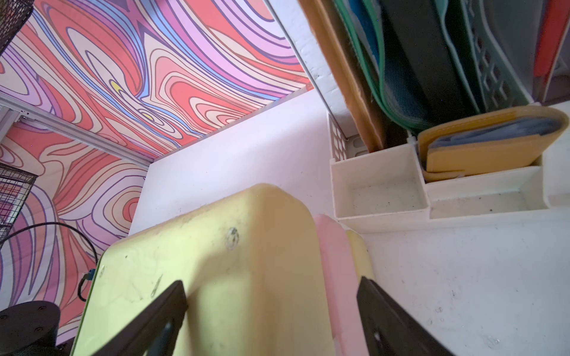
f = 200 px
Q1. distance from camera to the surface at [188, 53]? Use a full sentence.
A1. The camera sees the surface at [188, 53] at a depth of 16.8 in.

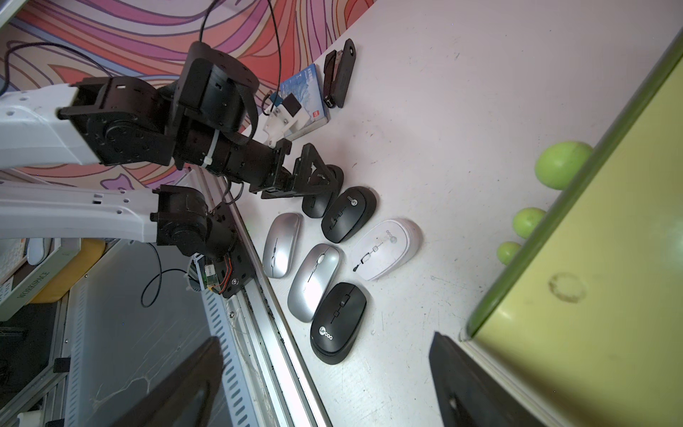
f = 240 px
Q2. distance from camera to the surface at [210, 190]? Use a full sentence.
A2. The camera sees the surface at [210, 190] at a depth of 22.9 in.

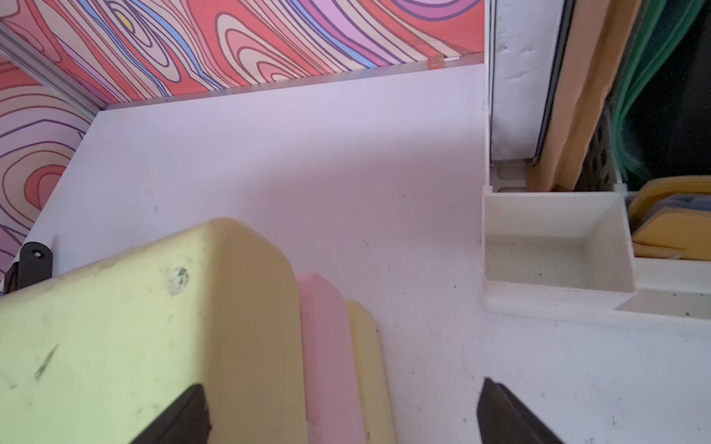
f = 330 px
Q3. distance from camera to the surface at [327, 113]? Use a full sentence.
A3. The camera sees the surface at [327, 113] at a depth of 18.6 in.

